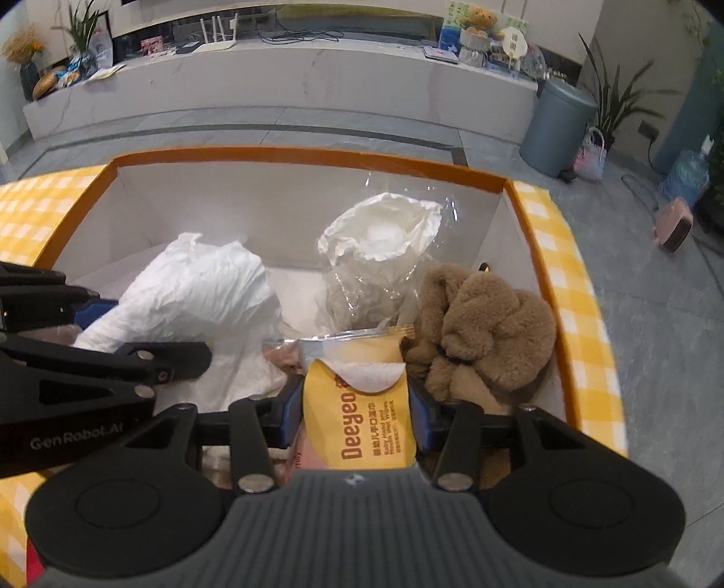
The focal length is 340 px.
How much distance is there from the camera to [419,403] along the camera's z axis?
100mm

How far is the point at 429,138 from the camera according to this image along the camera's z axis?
49.32 inches

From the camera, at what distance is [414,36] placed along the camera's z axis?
1.201m

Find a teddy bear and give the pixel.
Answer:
[479, 20]

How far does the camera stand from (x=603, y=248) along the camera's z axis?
97.3 cm

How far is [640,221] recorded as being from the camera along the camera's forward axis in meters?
1.134

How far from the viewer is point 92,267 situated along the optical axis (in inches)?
7.40

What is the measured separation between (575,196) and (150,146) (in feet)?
5.930

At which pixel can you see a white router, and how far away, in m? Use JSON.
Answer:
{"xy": [219, 38], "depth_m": 1.161}

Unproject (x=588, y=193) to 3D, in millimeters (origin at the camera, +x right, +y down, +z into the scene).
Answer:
(1008, -492, 1176)

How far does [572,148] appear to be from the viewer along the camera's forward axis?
1081mm

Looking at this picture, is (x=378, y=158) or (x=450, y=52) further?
(x=450, y=52)

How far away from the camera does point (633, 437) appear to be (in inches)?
23.50

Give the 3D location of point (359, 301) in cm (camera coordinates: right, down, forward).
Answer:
(0.1, -0.2, 19.2)

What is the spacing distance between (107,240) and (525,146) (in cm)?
151.4

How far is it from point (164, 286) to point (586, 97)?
4.947ft

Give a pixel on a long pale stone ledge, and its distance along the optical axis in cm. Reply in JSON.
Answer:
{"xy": [281, 86], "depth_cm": 125.3}

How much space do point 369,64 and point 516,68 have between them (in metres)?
0.672

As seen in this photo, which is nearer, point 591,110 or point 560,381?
point 560,381

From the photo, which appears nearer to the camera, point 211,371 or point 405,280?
point 211,371
